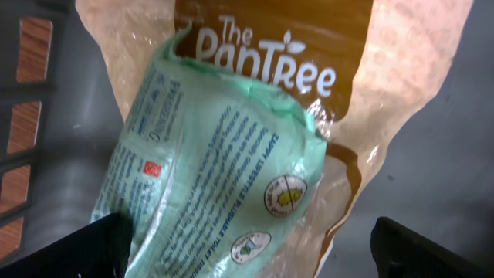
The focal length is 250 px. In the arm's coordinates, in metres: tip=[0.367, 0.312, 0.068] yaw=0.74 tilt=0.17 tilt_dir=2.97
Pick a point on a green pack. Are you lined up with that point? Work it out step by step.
Green pack: pixel (213, 176)
Going straight down, the gripper lands at: (245, 228)
Error right in the picture ≈ -0.009 m
Error up in the picture ≈ 0.026 m
Picture right, in the arm's axes = (cos(yaw), sin(yaw)) = (cos(0.74), sin(0.74)) = (0.738, 0.674)
Picture up, in the arm's axes = (-sin(yaw), cos(yaw)) = (-0.674, 0.738)
Move = error right · picture right + error up · picture up = -0.009 · (0.738, 0.674) + 0.026 · (-0.674, 0.738) = (-0.024, 0.013) m
Target = tip + move = (0.367, 0.312) + (-0.024, 0.013) = (0.343, 0.325) m
Distance to move = √((-0.024)² + 0.013²) = 0.027 m
Lined up (within 0.02 m)? 0.027 ≥ 0.02, so no
